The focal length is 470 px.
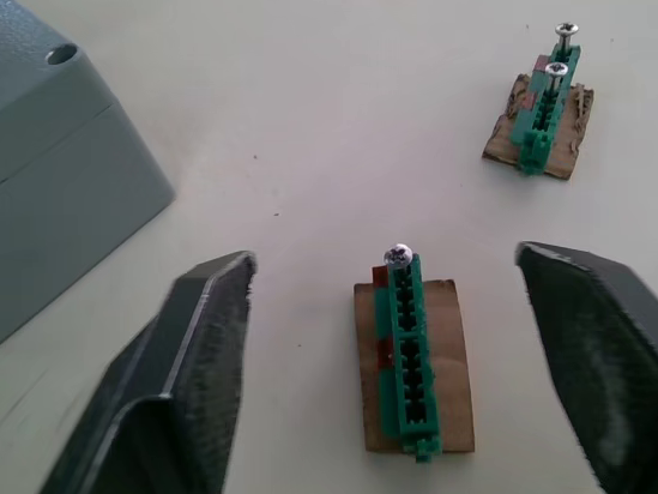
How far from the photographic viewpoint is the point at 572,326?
78mm

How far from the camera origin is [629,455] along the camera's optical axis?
0.064m

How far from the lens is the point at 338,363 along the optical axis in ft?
0.406

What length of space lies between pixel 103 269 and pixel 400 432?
0.109m

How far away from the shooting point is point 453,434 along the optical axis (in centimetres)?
10.4

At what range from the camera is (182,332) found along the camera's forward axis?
0.067 meters

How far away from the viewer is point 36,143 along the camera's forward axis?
115 millimetres

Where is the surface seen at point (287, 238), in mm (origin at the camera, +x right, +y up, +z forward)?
(-13, 3, 148)

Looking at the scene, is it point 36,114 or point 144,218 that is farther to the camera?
point 144,218

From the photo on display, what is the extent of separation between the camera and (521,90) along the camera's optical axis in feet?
0.524

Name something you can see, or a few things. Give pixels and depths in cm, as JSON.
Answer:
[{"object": "small green strip", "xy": [410, 362], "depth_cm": 10.8}]

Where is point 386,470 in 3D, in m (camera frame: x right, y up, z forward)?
(0.014, -0.053, 0.109)

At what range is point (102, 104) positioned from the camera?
121 mm

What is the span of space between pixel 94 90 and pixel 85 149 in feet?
0.052

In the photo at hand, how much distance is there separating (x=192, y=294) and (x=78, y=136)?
0.073 m

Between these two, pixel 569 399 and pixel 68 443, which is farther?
pixel 569 399

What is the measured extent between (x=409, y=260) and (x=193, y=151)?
0.327ft

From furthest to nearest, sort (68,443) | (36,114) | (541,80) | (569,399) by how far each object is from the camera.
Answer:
(541,80) → (36,114) → (569,399) → (68,443)
